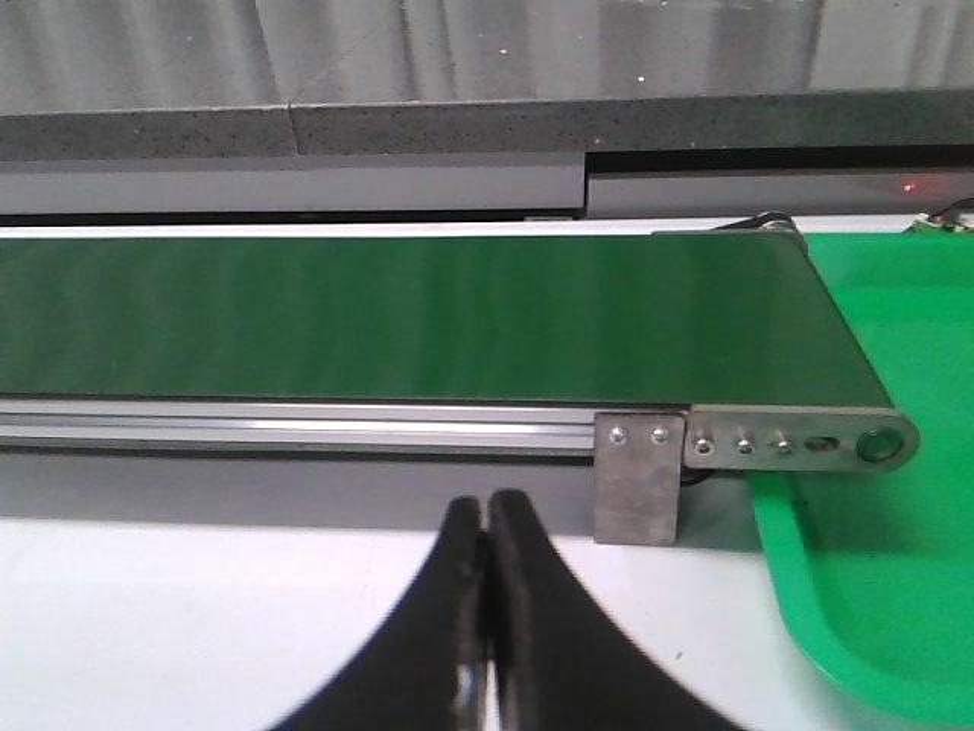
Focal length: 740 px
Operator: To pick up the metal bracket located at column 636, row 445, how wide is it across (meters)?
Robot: Around 0.033 m.
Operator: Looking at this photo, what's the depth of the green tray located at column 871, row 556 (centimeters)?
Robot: Around 29.9 cm.
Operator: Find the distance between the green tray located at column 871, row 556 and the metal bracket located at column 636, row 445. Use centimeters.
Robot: Around 10.6 cm.
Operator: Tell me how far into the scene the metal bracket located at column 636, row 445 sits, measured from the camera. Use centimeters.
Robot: Around 28.7 cm.
